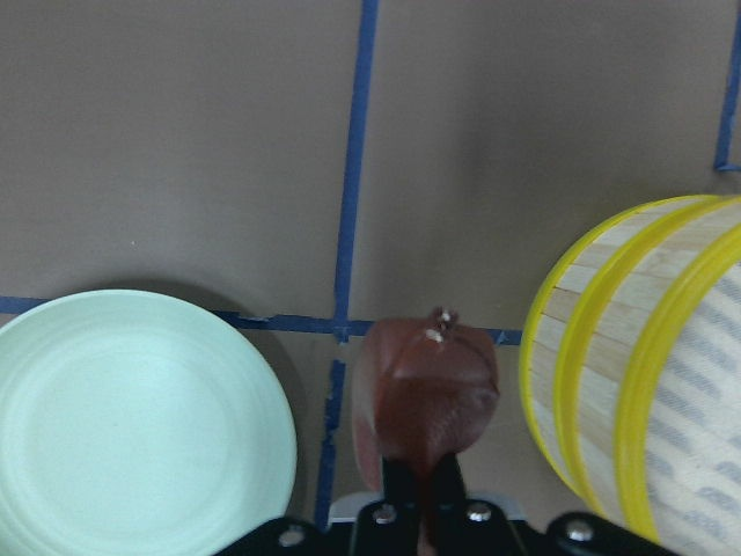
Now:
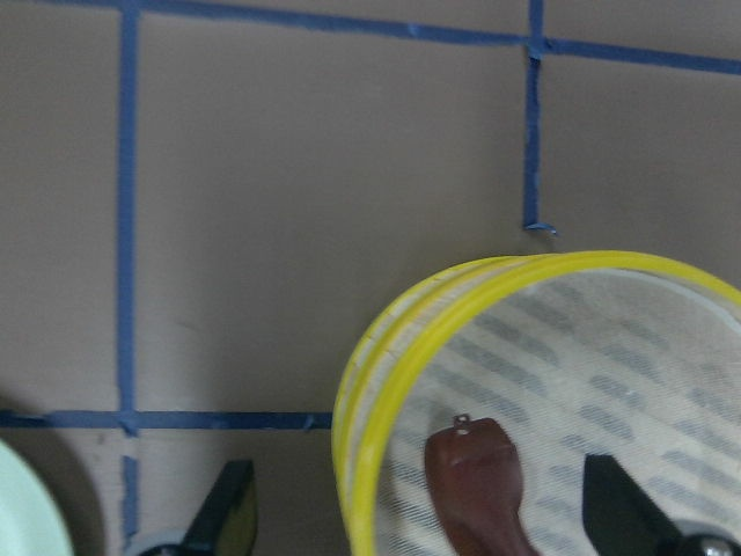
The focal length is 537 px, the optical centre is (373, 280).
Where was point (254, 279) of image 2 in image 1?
[461, 203]
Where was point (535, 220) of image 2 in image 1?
[725, 162]
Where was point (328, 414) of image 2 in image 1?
[518, 331]
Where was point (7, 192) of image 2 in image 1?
[239, 104]
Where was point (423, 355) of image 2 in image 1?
[706, 277]
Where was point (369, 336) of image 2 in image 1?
[572, 263]
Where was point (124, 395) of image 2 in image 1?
[339, 306]
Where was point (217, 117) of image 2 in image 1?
[439, 41]
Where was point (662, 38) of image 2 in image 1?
out of view
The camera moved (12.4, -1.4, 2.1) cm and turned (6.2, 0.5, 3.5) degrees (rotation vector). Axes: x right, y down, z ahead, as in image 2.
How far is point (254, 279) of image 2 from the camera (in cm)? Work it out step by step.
Match in image 1: (461, 203)
Lens distortion: small
With the camera's turn undone = (461, 203) rotated by (-6.2, -0.5, -3.5) degrees = (452, 257)
Parallax in x = 452 − 254 = 198 px
Pixels from centre = 452 − 373 = 79 px
Depth = (focal length × move right − pixels from centre × move ahead) ÷ parallax = (537 × 12.4 − 79 × 2.1) ÷ 198 = (6658.8 − 165.9) ÷ 198 = 6492.9 ÷ 198 = 32.8 cm
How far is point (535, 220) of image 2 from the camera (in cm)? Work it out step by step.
Match in image 1: (725, 162)
Lens distortion: small
With the camera's turn undone = (725, 162) rotated by (-6.2, -0.5, -3.5) degrees = (706, 202)
Parallax in x = 706 − 535 = 171 px
Pixels from centre = 706 − 373 = 333 px
Depth = (focal length × move right − pixels from centre × move ahead) ÷ parallax = (537 × 12.4 − 333 × 2.1) ÷ 171 = (6658.8 − 699.3) ÷ 171 = 5959.5 ÷ 171 = 34.9 cm
